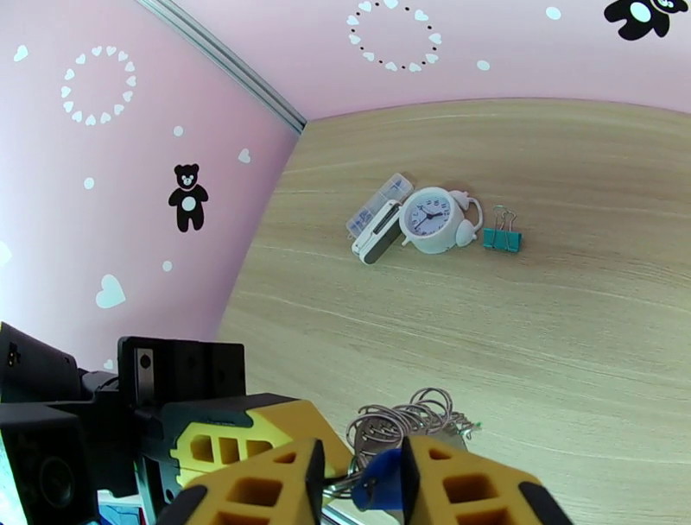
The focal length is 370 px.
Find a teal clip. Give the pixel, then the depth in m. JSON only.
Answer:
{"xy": [502, 239], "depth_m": 0.442}

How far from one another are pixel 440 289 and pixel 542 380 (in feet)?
0.613

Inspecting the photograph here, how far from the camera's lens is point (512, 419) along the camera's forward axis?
364mm

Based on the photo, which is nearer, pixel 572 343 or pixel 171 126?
pixel 572 343

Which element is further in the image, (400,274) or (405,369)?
(400,274)

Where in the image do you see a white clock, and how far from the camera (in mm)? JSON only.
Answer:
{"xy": [434, 219], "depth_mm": 498}

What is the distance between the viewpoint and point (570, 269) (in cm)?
39.0

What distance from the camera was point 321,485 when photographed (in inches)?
3.43

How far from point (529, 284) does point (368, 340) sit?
0.237 meters

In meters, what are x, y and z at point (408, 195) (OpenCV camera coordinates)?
(0.080, -0.121, 0.568)

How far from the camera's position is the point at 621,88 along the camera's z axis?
1.276 feet

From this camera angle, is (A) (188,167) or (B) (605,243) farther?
(A) (188,167)

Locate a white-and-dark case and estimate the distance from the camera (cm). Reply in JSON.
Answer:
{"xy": [377, 235], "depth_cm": 54.6}

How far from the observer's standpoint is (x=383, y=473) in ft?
0.331

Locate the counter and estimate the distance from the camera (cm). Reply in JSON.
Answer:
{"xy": [561, 346], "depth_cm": 36.5}

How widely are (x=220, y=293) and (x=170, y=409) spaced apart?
0.722m

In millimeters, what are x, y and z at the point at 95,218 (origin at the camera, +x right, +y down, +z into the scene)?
(-509, -104, 551)

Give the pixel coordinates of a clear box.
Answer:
[379,195]

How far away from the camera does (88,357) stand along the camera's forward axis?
0.557 m

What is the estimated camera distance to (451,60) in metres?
0.521

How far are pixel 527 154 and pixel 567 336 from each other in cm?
27.5

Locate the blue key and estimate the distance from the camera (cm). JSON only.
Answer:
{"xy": [379, 486], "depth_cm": 9.9}

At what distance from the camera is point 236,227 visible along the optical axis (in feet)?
2.647
